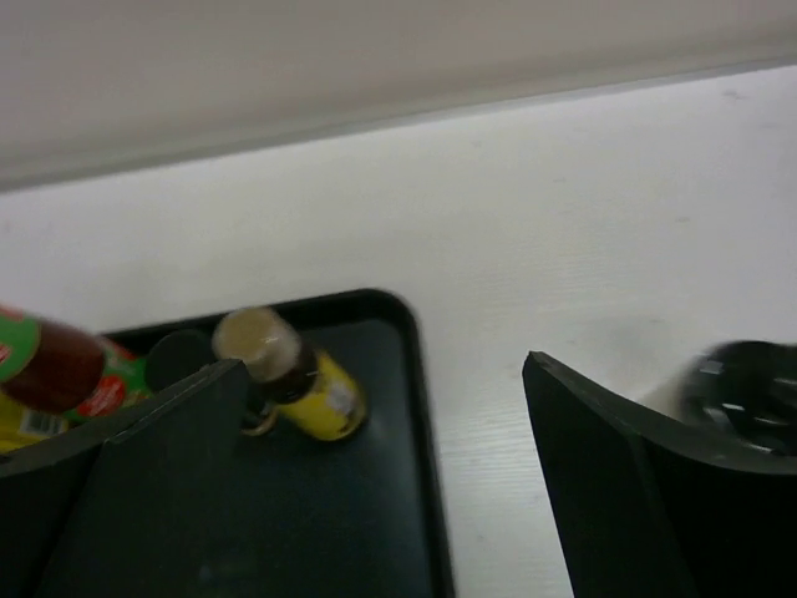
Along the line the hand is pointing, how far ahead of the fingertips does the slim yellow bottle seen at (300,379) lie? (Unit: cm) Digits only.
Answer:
4.1
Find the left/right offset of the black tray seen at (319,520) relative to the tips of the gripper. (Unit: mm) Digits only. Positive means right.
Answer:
-48
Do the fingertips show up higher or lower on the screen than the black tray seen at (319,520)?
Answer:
higher
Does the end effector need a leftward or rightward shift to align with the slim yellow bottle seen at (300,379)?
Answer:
left
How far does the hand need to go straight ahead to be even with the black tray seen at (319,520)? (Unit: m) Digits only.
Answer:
0.015
